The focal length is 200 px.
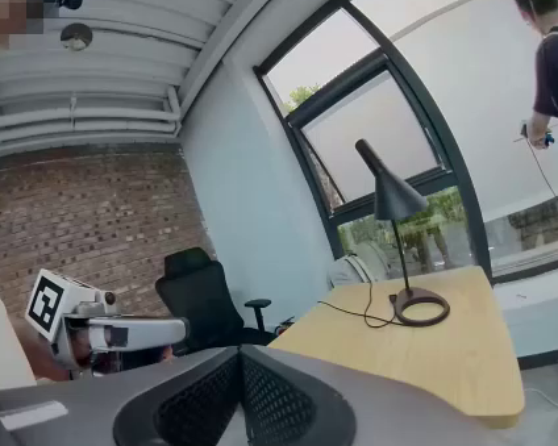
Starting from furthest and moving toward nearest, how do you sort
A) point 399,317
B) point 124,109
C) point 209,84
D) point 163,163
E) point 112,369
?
point 163,163 > point 209,84 > point 124,109 > point 399,317 > point 112,369

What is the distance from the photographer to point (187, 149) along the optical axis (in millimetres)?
2048

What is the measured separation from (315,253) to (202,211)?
1.347 m

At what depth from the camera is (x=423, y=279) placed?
66.3cm

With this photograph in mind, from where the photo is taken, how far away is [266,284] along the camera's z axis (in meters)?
1.614

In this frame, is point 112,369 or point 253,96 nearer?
point 112,369

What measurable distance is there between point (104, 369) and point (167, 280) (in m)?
1.219

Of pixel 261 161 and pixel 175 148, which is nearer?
pixel 261 161

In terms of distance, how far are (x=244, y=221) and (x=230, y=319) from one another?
2.638ft

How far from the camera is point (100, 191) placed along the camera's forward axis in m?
1.327

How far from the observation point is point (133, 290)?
1306mm

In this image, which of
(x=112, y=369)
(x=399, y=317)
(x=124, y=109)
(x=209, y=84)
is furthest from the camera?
(x=209, y=84)

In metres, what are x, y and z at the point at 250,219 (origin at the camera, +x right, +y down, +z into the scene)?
(-0.229, -0.035, 1.620)

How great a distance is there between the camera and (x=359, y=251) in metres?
1.573

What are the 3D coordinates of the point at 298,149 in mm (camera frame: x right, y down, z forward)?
(155, -568, 1533)

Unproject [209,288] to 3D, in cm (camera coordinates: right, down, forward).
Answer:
(-48.8, 47.0, 130.7)

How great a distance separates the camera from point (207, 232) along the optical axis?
203.5 cm

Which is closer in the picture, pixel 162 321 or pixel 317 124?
pixel 162 321

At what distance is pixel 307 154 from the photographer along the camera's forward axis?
5.050 ft

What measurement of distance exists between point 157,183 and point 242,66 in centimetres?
136.1

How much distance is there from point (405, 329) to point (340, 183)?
129.5 cm

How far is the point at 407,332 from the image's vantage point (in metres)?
0.417

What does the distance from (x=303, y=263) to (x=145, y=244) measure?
53.66 inches
